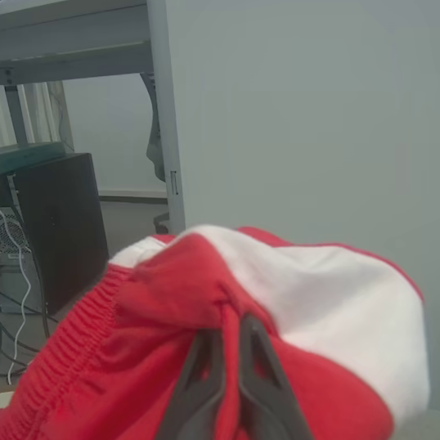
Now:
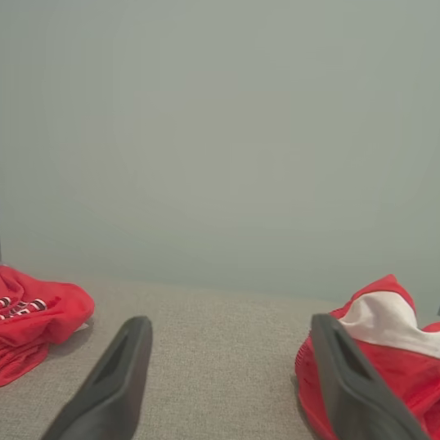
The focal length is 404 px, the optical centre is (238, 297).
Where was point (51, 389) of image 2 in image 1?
out of view
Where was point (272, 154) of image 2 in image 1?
out of view
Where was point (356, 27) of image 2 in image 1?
out of view
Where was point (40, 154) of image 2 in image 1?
[227, 197]
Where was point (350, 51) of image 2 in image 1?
out of view
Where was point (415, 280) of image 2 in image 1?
out of view
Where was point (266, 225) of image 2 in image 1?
out of view
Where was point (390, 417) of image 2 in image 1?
on the gripper
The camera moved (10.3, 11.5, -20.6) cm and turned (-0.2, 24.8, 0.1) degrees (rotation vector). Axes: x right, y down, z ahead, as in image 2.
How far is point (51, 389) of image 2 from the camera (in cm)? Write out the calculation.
Same point in image 1: out of view, so can't triangulate
Estimated depth ~ 30.5 cm
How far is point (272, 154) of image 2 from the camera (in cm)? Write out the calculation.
Same point in image 1: out of view, so can't triangulate
Estimated depth ~ 74.7 cm
